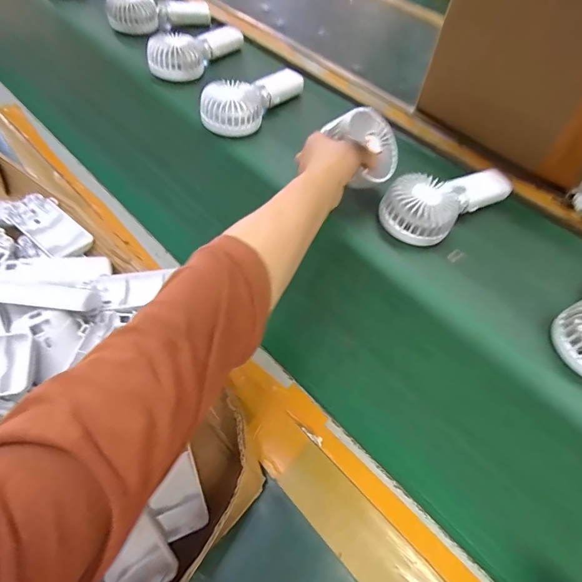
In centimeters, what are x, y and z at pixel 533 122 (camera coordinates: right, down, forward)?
(31.4, -21.9, 49.8)

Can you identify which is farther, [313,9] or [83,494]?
[313,9]

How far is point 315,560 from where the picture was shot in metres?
0.283

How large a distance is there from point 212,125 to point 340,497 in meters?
0.494

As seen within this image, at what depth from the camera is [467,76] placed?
1.766ft

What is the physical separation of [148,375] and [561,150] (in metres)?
0.549

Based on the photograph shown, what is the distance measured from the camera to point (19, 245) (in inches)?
15.49

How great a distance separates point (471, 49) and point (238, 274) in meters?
0.498

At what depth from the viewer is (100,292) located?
357 mm

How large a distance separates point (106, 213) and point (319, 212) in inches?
10.30

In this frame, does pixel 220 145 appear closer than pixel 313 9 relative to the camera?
Yes

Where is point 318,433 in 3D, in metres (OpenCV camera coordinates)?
(0.024, 0.121, 0.328)

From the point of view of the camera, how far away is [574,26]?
43.1 cm

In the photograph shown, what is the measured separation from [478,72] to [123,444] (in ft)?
1.995

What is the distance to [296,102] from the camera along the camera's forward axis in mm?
621

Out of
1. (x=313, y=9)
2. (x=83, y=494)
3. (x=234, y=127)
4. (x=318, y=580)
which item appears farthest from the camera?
(x=313, y=9)

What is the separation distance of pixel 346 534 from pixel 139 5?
2.857 feet

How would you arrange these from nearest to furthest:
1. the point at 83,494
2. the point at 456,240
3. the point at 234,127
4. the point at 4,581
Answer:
1. the point at 4,581
2. the point at 83,494
3. the point at 456,240
4. the point at 234,127

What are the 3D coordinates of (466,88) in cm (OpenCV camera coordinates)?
(24.8, -28.7, 54.6)

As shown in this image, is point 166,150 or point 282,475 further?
point 166,150

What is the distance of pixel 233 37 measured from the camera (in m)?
0.670

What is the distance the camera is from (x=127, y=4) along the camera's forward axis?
2.257ft

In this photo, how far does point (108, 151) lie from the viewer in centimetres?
57.3
